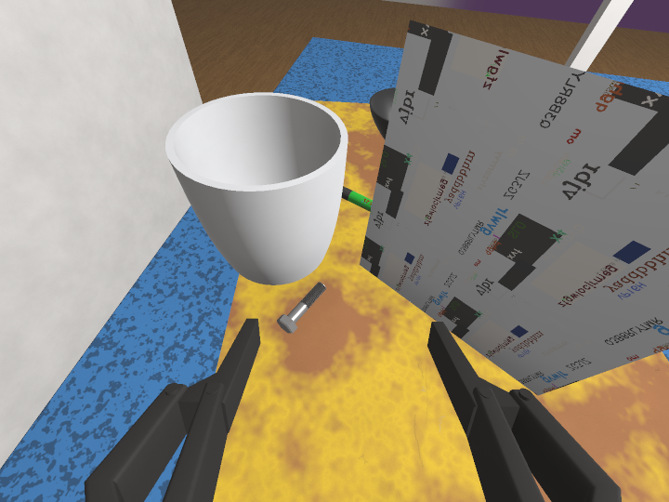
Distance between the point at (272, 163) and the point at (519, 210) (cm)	17.5
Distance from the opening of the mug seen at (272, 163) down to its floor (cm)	9.6
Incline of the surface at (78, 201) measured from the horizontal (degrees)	90
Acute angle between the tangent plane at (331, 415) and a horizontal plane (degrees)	0
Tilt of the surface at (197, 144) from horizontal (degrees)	89
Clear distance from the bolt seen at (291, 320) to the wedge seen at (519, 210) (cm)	3.7
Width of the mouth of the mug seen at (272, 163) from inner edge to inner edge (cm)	9.1
